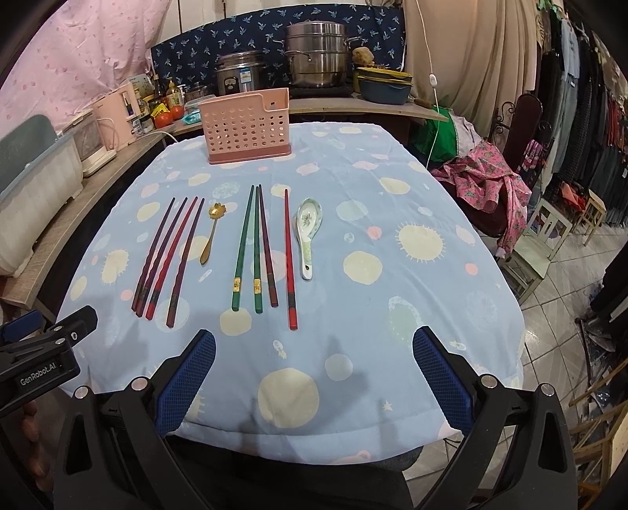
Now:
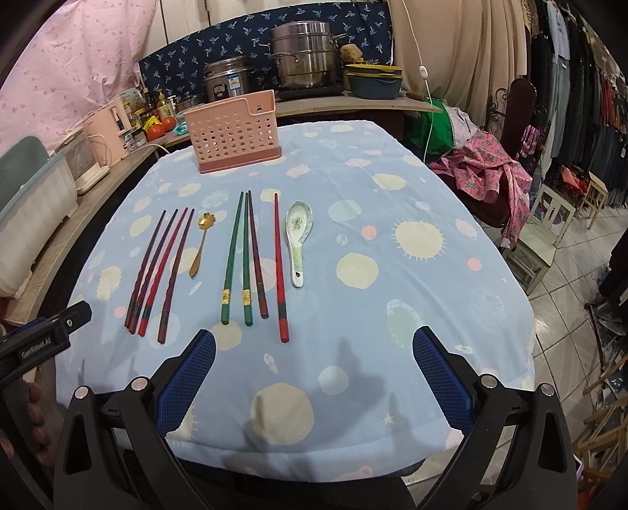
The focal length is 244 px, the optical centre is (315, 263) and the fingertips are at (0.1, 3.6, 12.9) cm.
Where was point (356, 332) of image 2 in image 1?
[359, 325]
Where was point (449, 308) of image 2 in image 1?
[446, 308]
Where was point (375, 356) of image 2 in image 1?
[377, 348]
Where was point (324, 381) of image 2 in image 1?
[330, 367]
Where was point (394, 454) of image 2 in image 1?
[392, 441]
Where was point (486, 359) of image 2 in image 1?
[479, 358]
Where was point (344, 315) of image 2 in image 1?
[349, 307]
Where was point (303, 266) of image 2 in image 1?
[312, 260]
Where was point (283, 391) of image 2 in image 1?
[290, 375]
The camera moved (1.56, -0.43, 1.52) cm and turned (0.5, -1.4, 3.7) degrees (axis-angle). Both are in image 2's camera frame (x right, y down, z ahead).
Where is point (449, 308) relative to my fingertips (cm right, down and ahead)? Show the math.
In image 1: (446, 308)
Lens distortion: too large to triangulate
Depth ≈ 21.6 cm
Right of the camera ≈ 13.4 cm
Down from the camera ≈ 4.5 cm
From the fingertips = (right, down, depth) − fingertips = (13.4, 4.5, 21.6) − (0.1, 3.6, 12.9) = (13.3, 0.9, 8.7) cm
Between the fingers? no
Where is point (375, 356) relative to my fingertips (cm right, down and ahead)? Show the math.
In image 1: (377, 348)
Lens distortion: small
With the camera's turn undone = (377, 348) rotated by (-0.5, 1.4, -3.7) degrees = (389, 347)
Disparity in x = 389 − 375 = 14 px
Pixels from centre = 389 − 315 = 74 px
Depth = (focal length × move right − pixels from centre × move ahead) ÷ disparity = (244 × 1.56 − 74 × 1.52) ÷ 14 = (380.64 − 112.48) ÷ 14 = 268.16 ÷ 14 = 19.2 cm
Right of the camera ≈ 5.1 cm
Down from the camera ≈ 7.8 cm
From the fingertips = (right, down, depth) − fingertips = (5.1, 7.8, 19.2) − (0.1, 3.6, 12.9) = (5.0, 4.2, 6.3) cm
Between the fingers? no
